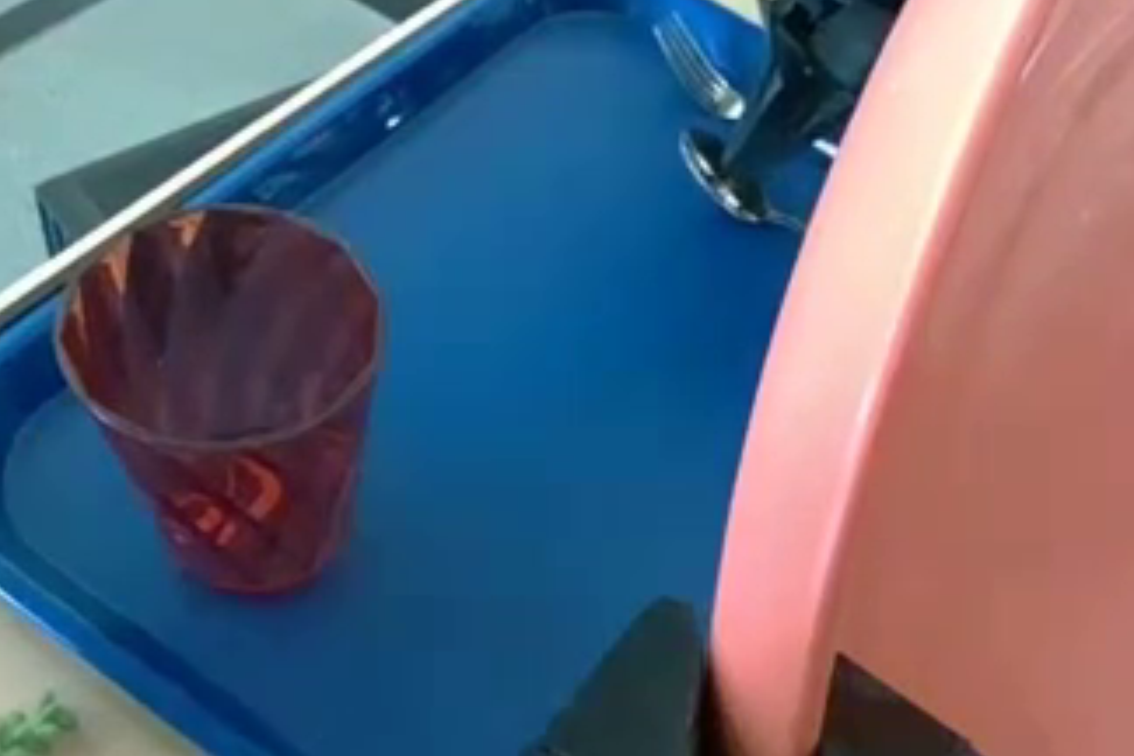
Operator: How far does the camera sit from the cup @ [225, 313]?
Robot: Depth: 14.9 inches.
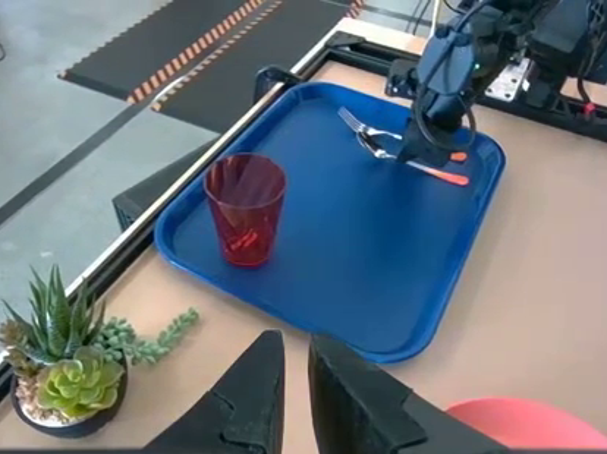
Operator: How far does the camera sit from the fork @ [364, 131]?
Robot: Depth: 30.1 inches.
